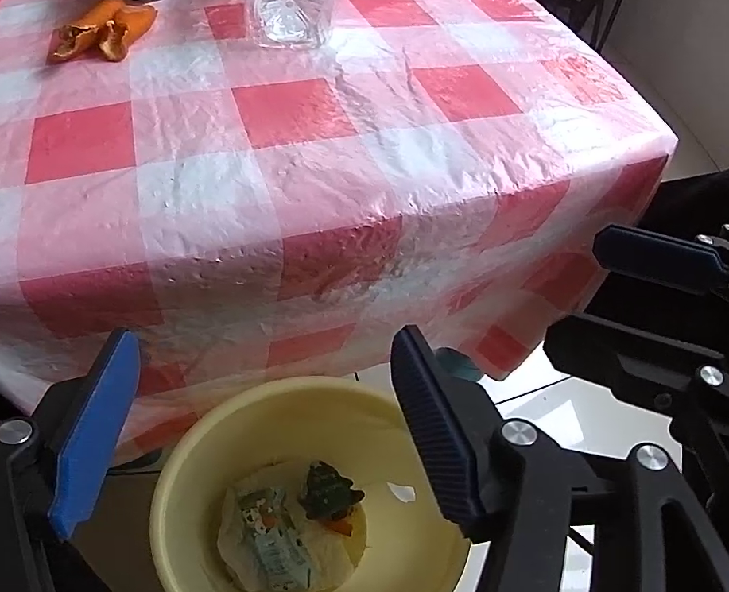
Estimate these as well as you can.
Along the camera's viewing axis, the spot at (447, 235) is 0.25 meters out.
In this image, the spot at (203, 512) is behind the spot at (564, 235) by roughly 0.11 meters.
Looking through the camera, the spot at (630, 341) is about 0.12 meters away.
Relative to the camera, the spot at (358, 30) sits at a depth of 0.31 meters.
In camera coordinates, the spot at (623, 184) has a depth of 0.30 meters.
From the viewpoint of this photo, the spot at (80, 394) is 0.08 meters away.
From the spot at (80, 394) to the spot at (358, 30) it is 0.31 meters.
